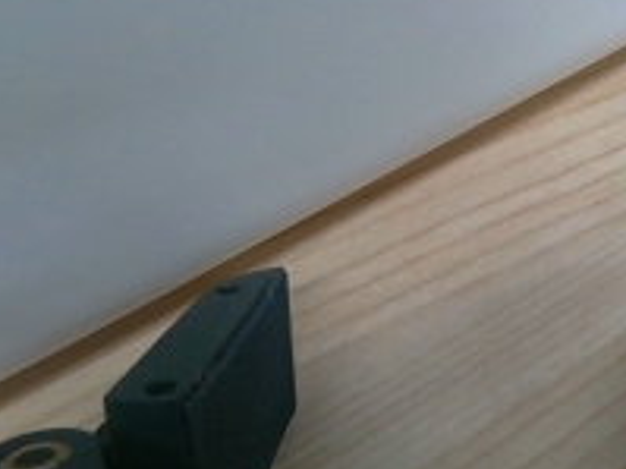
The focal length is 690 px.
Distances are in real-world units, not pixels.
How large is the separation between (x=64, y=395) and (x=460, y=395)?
6.3 cm

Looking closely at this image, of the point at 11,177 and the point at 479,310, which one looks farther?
the point at 479,310

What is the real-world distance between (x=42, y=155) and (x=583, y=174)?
9.0 centimetres

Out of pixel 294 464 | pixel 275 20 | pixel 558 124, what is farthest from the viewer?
pixel 558 124

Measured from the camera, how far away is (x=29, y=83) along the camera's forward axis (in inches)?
2.73

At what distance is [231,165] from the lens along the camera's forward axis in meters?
0.10

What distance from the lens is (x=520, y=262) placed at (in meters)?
0.12

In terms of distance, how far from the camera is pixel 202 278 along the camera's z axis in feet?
0.37

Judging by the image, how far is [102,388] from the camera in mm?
115

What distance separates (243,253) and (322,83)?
0.04 meters

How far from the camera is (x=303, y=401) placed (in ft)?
0.35

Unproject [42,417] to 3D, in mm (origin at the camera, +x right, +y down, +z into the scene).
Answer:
(-41, 29, 114)

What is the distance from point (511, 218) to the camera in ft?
0.39

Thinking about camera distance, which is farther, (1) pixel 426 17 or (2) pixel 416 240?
(2) pixel 416 240

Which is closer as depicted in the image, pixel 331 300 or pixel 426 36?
pixel 426 36

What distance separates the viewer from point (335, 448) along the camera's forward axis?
10.3 cm

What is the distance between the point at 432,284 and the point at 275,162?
0.04m

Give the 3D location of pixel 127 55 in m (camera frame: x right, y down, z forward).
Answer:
(-0.017, -0.017, 0.071)

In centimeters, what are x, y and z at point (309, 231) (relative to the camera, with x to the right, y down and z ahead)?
(0.0, 0.0, 12.6)

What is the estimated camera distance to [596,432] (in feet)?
0.32

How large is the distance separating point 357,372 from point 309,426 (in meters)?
0.01

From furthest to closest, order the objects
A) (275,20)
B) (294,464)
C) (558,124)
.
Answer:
(558,124), (294,464), (275,20)
